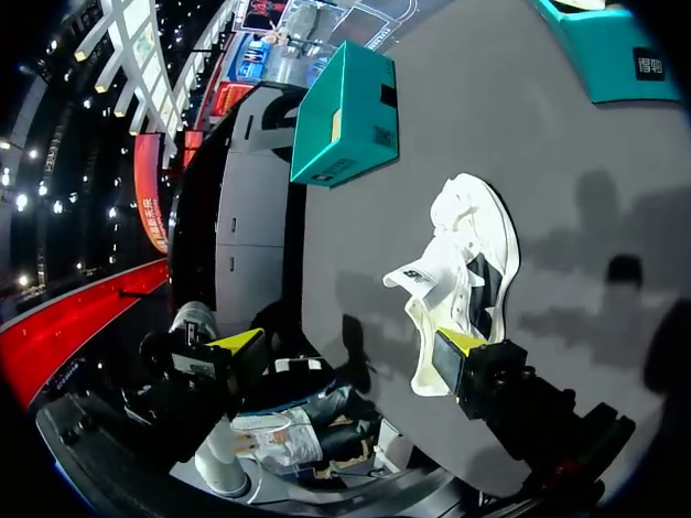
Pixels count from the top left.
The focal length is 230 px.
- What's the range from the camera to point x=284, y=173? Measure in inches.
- roughly 100.1 inches
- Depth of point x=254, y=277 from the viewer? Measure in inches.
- roughly 98.2 inches
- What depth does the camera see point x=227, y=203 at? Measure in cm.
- roughly 227.7 centimeters
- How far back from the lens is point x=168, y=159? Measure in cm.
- roughly 390.2 centimeters
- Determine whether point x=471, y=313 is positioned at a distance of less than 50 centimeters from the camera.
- yep
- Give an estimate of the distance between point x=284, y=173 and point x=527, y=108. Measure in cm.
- roughly 265.9 centimeters
